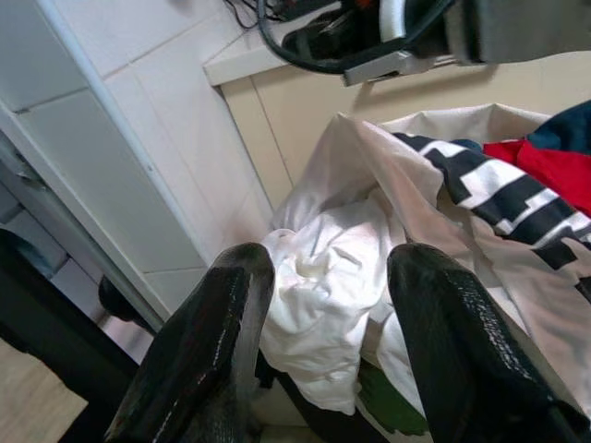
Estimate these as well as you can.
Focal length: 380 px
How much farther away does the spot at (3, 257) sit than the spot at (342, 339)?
132 millimeters.
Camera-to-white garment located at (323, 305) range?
322 millimeters.
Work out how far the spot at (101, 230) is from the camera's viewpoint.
542 millimeters.
